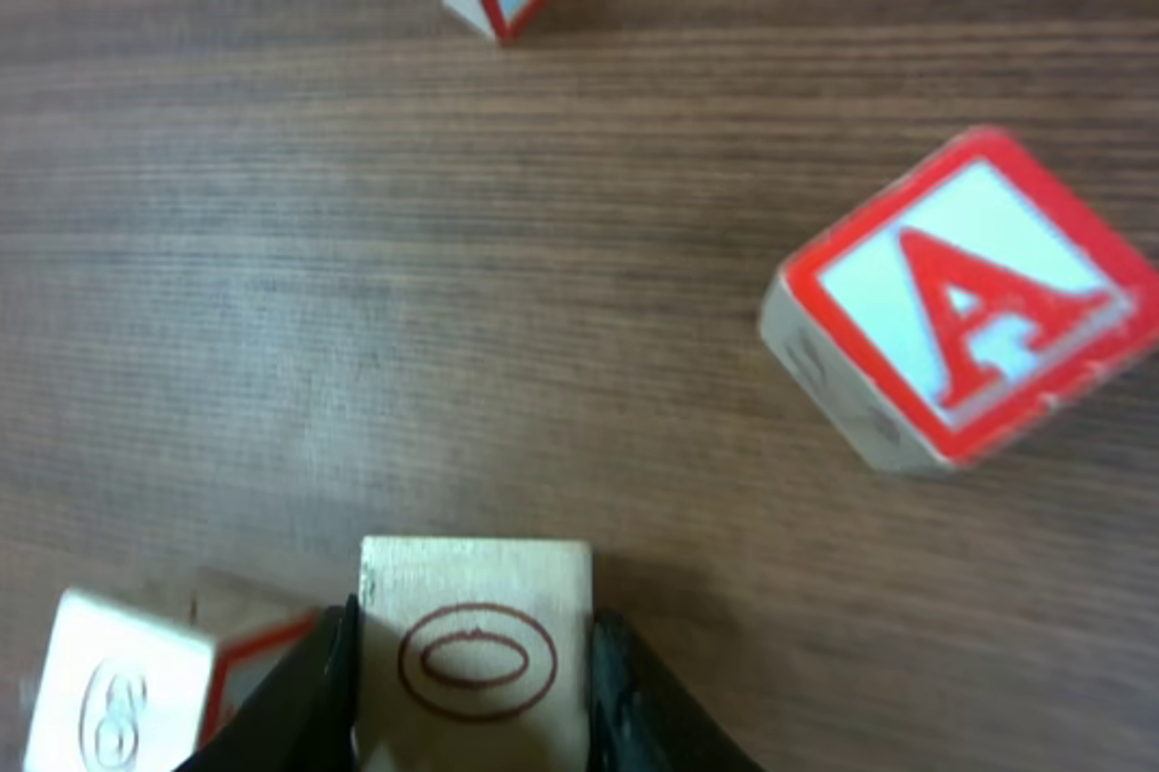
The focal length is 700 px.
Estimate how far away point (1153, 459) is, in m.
0.10
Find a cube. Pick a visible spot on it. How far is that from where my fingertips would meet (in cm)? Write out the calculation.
Where the fingertips would meet: pixel (476, 644), depth ≈ 9.5 cm
Cube: pixel (963, 303), depth ≈ 7.9 cm
Ahead = object depth − fingertip depth = 7.9 − 9.5 = -1.6 cm
Right of the fingertips ≈ 5.5 cm
Down from the fingertips ≈ -4.4 cm
Distance = √(ahead² + right² + down²) = √((-1.6)² + 5.5² + (-4.4)²) = 7.2 cm
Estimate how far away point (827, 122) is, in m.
0.12
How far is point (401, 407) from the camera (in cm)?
13.1
